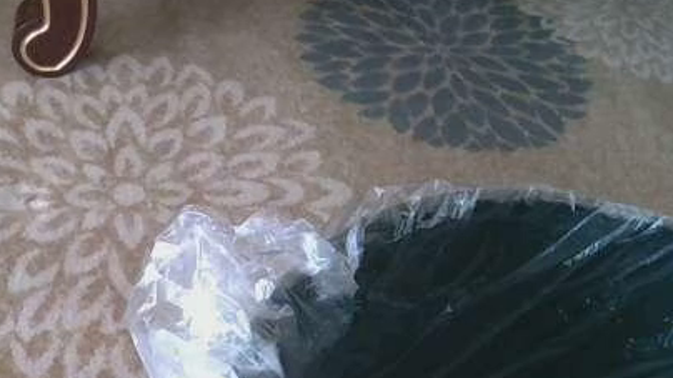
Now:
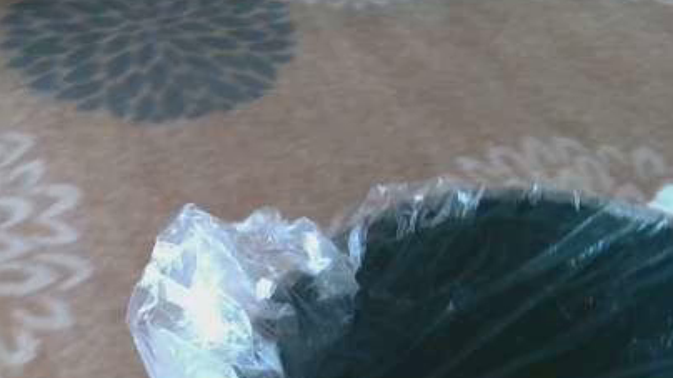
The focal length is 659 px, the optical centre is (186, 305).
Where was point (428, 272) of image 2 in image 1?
moved
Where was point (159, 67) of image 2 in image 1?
[444, 93]
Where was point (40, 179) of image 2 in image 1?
[316, 169]
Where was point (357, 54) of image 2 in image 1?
[654, 128]
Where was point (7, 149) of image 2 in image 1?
[289, 133]
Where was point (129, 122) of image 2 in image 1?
[407, 138]
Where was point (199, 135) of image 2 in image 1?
[475, 168]
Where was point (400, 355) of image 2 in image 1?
moved
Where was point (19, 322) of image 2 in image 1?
hidden
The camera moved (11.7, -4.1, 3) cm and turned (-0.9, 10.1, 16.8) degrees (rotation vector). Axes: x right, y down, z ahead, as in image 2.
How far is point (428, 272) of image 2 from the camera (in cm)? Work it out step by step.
Same point in image 1: it moved, so can't triangulate
Depth ~ 22.5 cm
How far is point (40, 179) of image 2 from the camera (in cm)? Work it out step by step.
Same point in image 1: (316, 169)
Lens distortion: small
With the camera's turn undone = (316, 169) rotated by (0.9, -10.1, -16.8) degrees = (154, 146)
Disparity in x = 154 - 40 = 114 px
Pixels from centre = 154 - 186 = -32 px
Depth = (focal length * move right - pixels from centre * move ahead) / disparity = (659 * 11.7 - (-32) * 3) / 114 = (7710.3 - (-96)) / 114 = 7806.3 / 114 = 68.5 cm
